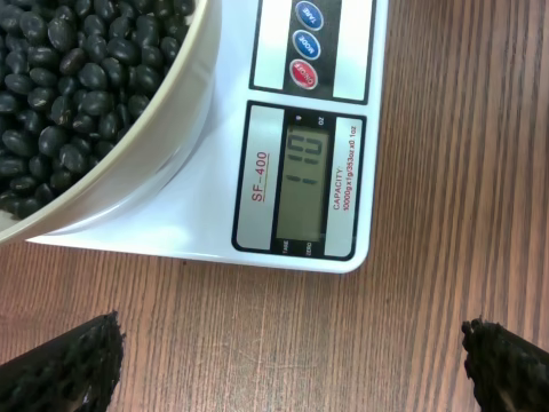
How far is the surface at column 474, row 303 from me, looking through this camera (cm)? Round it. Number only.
17
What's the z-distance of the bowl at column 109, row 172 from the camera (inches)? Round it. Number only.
4
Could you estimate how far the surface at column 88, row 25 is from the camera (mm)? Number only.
143
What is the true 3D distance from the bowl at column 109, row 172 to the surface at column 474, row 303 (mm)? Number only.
170
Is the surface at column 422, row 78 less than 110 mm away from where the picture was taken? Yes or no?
No
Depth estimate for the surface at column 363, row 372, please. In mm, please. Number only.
177
